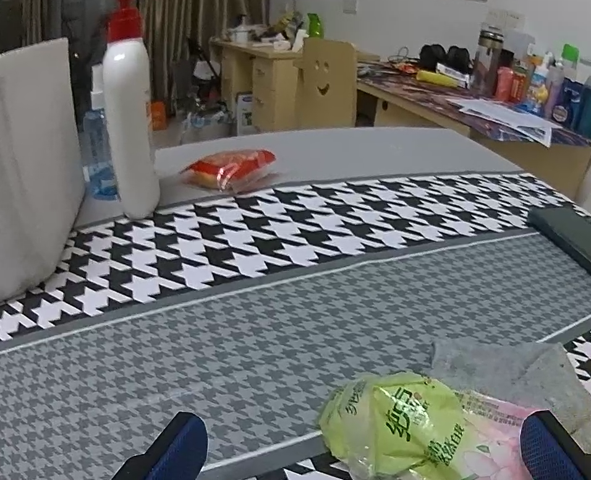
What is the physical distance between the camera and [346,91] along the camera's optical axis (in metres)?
1.00

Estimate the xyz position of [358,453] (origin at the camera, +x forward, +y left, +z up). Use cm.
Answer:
(11.1, -1.9, -7.0)

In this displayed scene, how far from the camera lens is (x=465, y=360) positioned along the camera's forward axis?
0.542ft

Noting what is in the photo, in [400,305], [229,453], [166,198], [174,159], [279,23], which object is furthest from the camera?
[279,23]

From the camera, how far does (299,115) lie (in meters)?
1.33

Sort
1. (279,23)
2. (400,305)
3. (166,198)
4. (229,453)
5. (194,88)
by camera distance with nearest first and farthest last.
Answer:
(229,453)
(400,305)
(166,198)
(279,23)
(194,88)

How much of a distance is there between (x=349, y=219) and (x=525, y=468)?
0.23 metres

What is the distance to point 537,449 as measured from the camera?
77 millimetres

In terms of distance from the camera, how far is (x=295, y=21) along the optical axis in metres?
2.49

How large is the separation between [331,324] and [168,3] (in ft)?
11.96

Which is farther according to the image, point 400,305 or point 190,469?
point 400,305

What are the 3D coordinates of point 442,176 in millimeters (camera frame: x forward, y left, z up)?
(394, -158, 74)

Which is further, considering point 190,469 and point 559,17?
point 559,17

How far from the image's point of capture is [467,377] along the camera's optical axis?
15.7 cm

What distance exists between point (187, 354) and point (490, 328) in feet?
0.57

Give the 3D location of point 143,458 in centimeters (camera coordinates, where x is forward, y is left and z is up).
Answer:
(7.9, 4.1, -5.2)

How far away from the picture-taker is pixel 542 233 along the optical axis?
30.2 cm

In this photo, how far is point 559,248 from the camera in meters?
0.28

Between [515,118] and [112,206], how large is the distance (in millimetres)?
831

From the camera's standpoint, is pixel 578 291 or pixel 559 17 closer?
pixel 578 291

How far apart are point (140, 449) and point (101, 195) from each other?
10.52 inches

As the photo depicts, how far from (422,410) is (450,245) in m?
0.20

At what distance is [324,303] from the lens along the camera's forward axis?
8.61 inches
